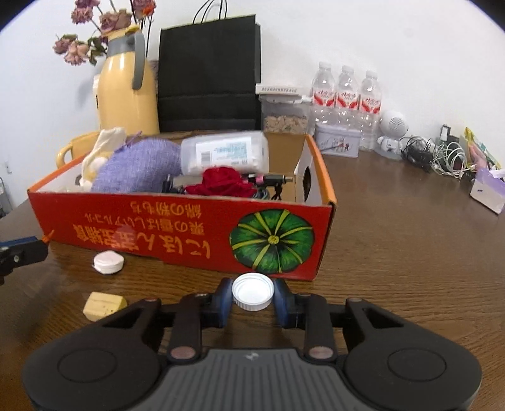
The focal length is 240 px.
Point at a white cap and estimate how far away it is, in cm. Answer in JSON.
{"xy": [251, 289], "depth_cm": 13.9}
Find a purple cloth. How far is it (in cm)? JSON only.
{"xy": [137, 167], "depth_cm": 20.4}
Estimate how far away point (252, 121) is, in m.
0.499
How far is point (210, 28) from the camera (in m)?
0.389
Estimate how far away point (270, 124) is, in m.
0.491
